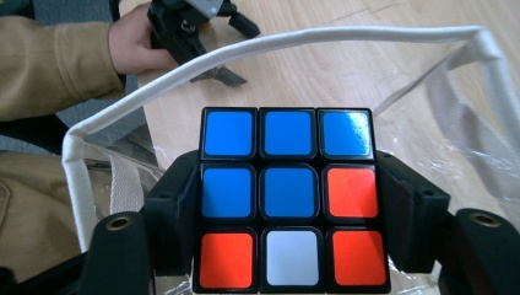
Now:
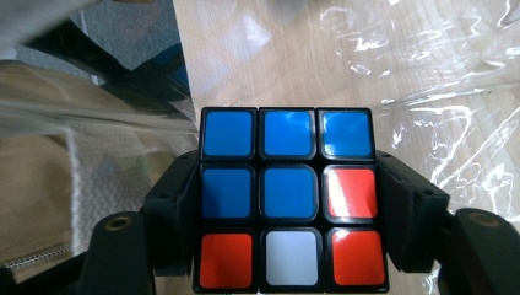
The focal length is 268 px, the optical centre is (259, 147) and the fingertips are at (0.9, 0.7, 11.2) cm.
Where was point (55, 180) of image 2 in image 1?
[52, 227]
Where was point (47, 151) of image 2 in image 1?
[48, 207]
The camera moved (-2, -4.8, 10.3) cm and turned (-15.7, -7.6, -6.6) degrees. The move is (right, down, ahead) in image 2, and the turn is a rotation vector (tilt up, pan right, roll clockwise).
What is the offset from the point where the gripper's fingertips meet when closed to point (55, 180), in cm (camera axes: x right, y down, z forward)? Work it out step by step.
Same point in image 1: (52, 227)
Lens distortion: small
Without the rotation = (52, 227) rotated by (15.7, 7.6, 6.6) degrees = (106, 129)
Parallax in x = 106 - 55 = 51 px
Pixels from centre = 106 - 259 = -153 px
Depth = (focal length * move right - pixels from centre * move ahead) / parallax = (268 * (-2) - (-153) * 10.3) / 51 = (-536 - (-1575.9)) / 51 = 1039.9 / 51 = 20.4 cm
Right of the camera ~ -15.7 cm
Down from the camera ~ 2.5 cm
From the fingertips = (right, down, depth) - fingertips = (-15.7, 2.5, 20.4) - (0.9, 0.7, 11.2) = (-16.6, 1.8, 9.2) cm
Is that point where the fingertips would close? no
